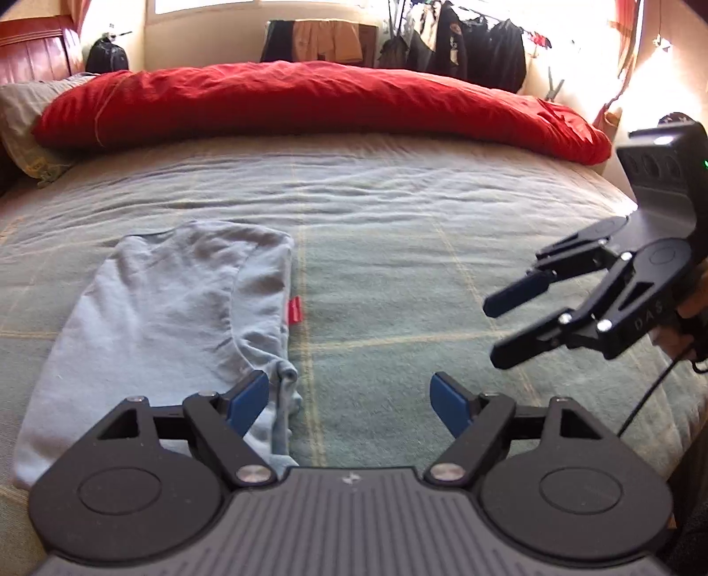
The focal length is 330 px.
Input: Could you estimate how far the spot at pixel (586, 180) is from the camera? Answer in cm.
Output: 74 centimetres
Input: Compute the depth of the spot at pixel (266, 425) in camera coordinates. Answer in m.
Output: 0.16 metres
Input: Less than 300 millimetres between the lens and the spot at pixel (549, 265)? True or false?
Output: true
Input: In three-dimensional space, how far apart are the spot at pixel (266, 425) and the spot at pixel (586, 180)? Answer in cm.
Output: 103 centimetres
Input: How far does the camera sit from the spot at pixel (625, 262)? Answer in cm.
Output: 14 centimetres
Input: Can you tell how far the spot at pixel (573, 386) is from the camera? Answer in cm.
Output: 22 centimetres
